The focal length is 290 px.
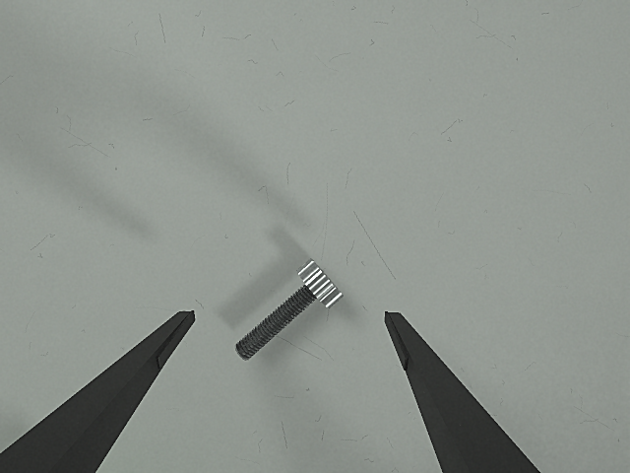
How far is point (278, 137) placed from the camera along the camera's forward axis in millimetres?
151

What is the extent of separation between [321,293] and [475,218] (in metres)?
0.094

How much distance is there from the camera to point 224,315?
0.496 ft

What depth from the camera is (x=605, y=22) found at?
0.159 metres

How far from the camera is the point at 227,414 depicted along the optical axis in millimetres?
152

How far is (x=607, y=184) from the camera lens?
0.528 ft

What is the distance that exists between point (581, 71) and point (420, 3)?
0.311 ft

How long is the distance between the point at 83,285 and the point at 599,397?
0.282m

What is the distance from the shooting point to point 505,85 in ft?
0.515

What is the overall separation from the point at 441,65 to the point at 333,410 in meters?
0.191

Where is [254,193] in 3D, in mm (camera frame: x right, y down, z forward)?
(-31, -22, 151)

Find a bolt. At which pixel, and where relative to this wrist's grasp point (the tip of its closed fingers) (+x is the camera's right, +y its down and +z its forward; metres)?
(290, 308), offset (-0.001, 0.002, 0.019)

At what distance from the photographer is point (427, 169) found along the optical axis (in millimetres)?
156

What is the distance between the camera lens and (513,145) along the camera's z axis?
158 mm

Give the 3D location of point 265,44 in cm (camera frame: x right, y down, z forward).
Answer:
(-2.5, -9.8, 15.0)
